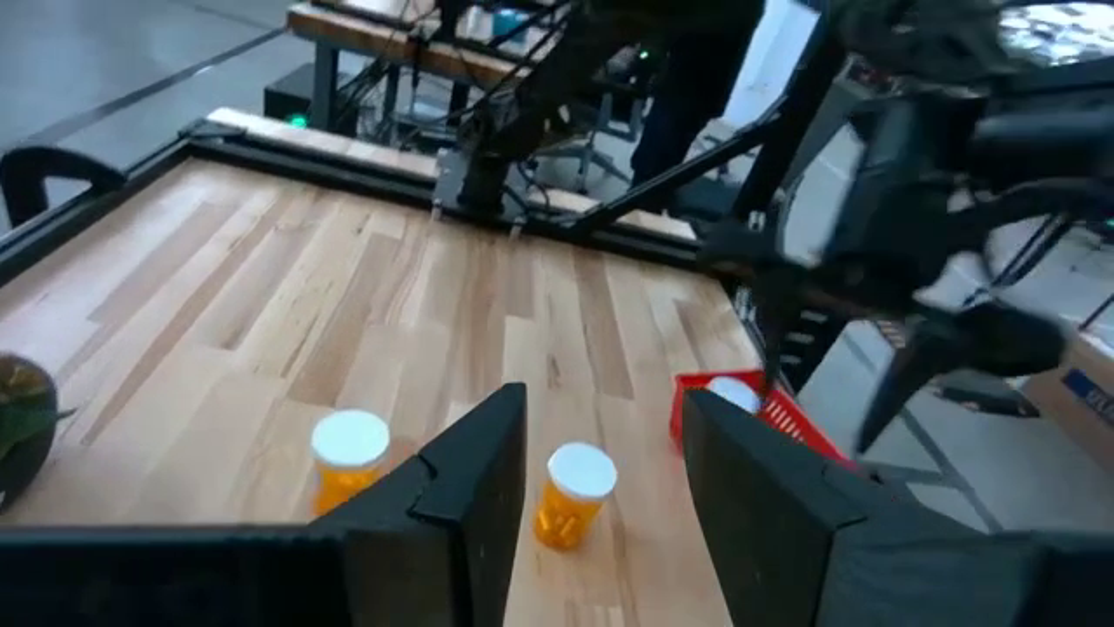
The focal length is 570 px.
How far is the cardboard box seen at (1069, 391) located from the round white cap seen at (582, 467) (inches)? 133.6
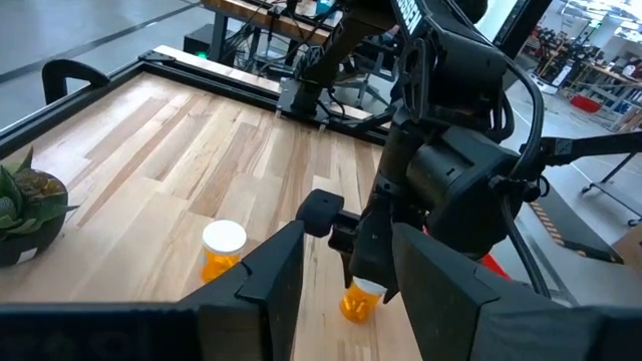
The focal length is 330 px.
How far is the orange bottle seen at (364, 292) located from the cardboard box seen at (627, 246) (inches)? 136.7
